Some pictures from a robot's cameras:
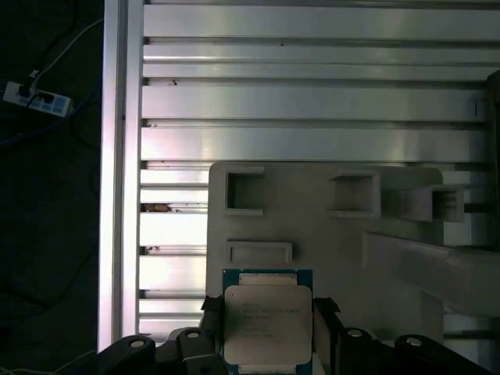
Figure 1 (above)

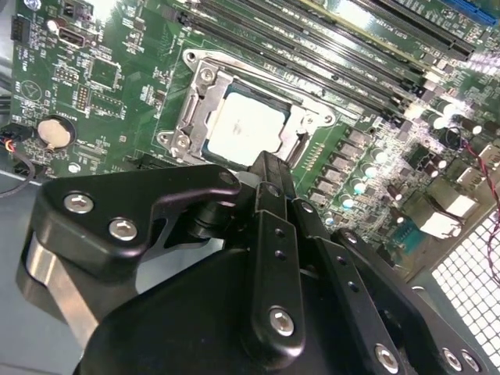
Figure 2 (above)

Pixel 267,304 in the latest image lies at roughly 6.5 cm from the camera.
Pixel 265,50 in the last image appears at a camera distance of 18.1 cm.
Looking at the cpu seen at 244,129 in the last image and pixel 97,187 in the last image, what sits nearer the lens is pixel 97,187 in the last image.
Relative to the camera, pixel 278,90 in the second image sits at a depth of 19.3 cm.
